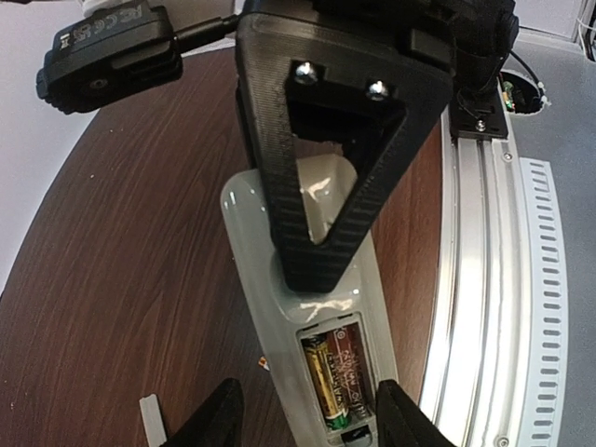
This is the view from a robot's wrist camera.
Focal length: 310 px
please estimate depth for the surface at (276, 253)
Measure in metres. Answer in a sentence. The surface at (276, 253) appears at a camera distance of 0.100 metres.
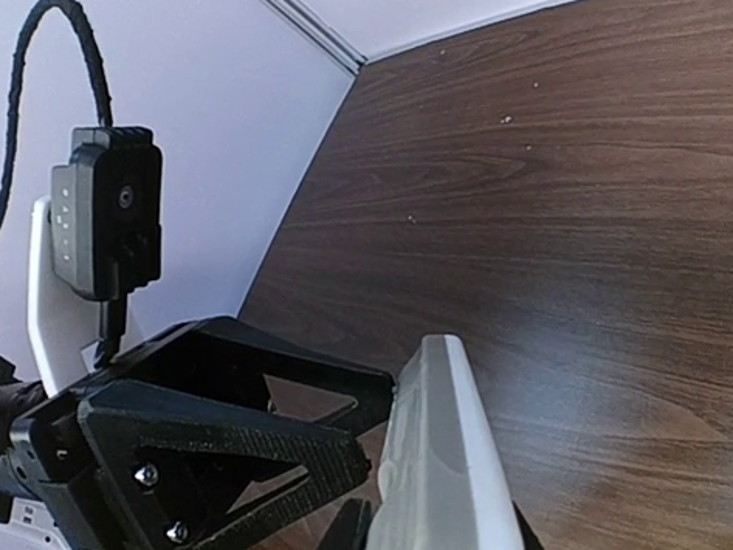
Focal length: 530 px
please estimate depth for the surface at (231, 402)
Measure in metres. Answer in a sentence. The surface at (231, 402) appears at a camera distance of 0.189 metres.
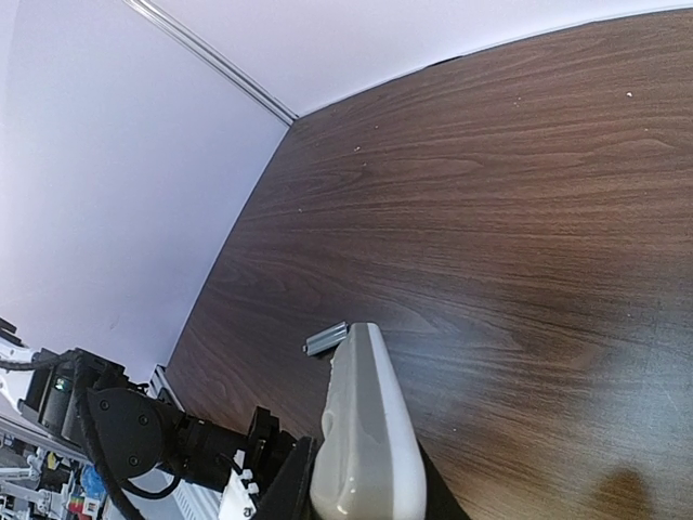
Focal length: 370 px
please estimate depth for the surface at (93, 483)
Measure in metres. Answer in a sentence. The surface at (93, 483) appears at a camera distance of 0.701 metres.
